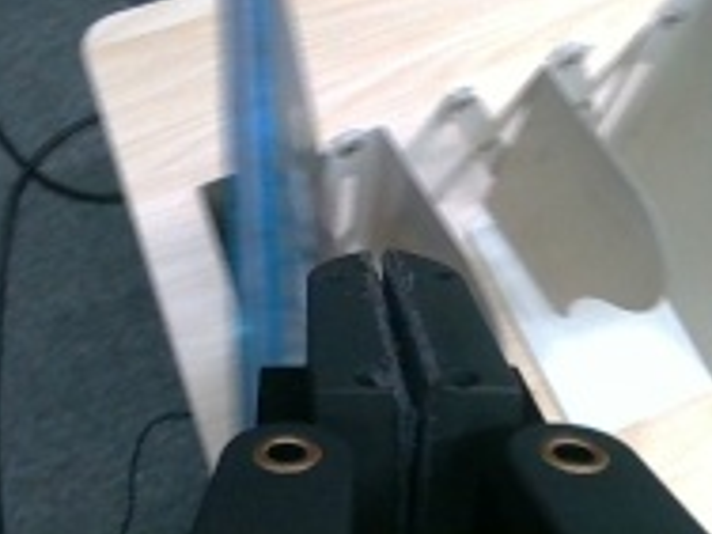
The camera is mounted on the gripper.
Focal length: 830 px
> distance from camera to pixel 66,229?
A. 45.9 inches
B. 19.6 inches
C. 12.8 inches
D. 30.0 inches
A.
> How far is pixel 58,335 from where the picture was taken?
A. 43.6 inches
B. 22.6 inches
A.
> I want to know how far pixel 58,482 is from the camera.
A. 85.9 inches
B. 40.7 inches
B.
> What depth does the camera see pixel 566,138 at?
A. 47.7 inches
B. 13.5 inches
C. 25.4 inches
B.
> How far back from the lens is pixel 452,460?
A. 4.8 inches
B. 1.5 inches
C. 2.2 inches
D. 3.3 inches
D.
